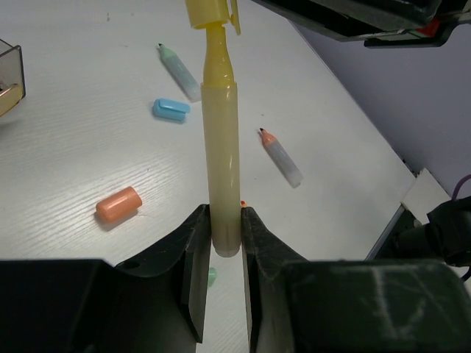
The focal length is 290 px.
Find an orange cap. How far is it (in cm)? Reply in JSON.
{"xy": [120, 205], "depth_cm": 28.0}
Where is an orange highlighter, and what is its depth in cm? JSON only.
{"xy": [274, 147], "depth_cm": 44.1}
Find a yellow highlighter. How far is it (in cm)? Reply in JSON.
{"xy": [208, 15], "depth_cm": 9.6}
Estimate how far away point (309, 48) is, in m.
0.68
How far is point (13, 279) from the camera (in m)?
0.03
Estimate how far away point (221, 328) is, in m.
0.29
